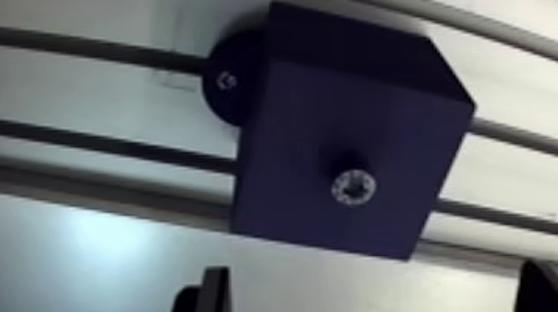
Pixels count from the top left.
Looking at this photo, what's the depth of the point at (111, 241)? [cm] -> The camera is 30.4 cm from the point at (111, 241).
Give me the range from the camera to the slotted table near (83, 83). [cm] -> Roughly 27.0 cm.
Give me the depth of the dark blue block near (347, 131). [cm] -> 20.8 cm.
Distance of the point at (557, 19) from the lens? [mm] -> Somewhere near 258 mm.
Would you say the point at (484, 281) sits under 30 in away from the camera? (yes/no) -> Yes
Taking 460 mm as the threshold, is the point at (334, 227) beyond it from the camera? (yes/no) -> No
